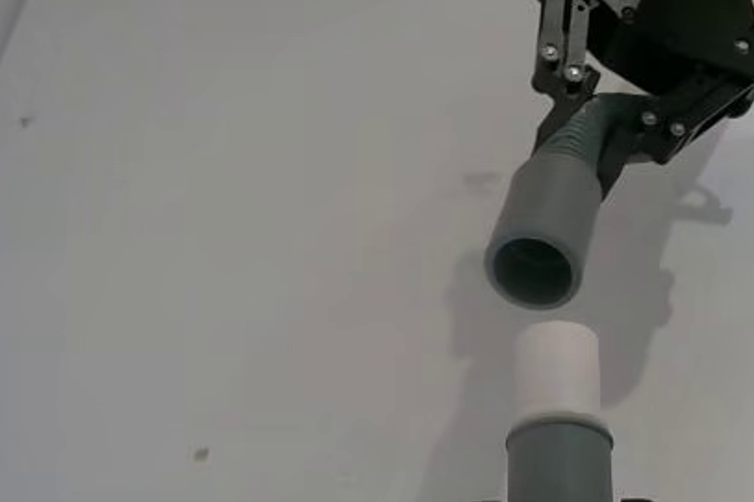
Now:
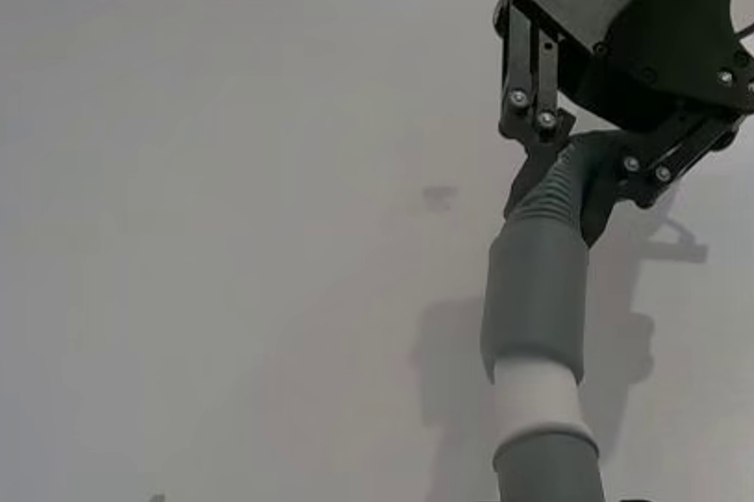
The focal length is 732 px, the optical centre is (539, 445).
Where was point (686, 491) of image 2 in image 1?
[704, 474]
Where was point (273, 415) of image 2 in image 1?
[310, 385]
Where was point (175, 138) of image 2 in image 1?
[232, 122]
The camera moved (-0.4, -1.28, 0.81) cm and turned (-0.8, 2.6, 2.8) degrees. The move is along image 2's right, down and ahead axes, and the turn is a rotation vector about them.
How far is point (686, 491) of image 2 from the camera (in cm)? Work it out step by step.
Same point in image 1: (704, 474)
Lens distortion: small
Corrected for the turn = (704, 474) rotated by (0.8, -2.6, -2.8) degrees = (670, 456)
Parallax in y = 456 − 491 = -35 px
Pixels from centre = 456 − 445 = 11 px
Depth = (focal length × move down − pixels from centre × move ahead) ÷ parallax = (732 × (-1.28) − 11 × 0.81) ÷ (-35) = (-936.96 − 8.91) ÷ (-35) = -945.87 ÷ (-35) = 27.0 cm
